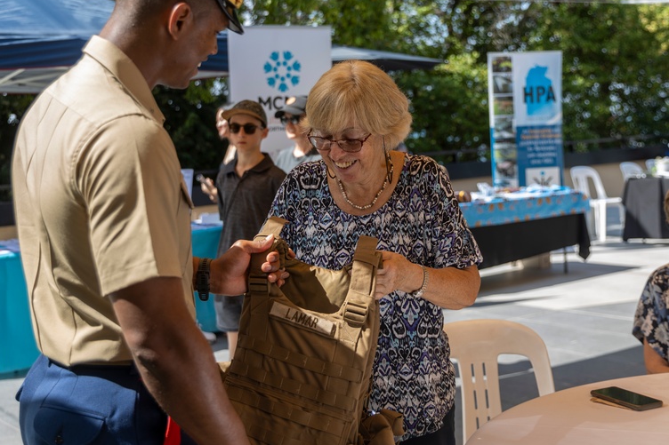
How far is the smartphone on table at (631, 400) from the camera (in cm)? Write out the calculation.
Edges: (592, 390), (659, 407)
Actual size ≈ 16.6 cm
Apparent size = √((659 - 592)² + (407 - 390)²) = 69 px
Focal length ≈ 840 px
Depth = focal length × actual size / apparent size = 840 × 16.6 / 69 = 202.1 cm
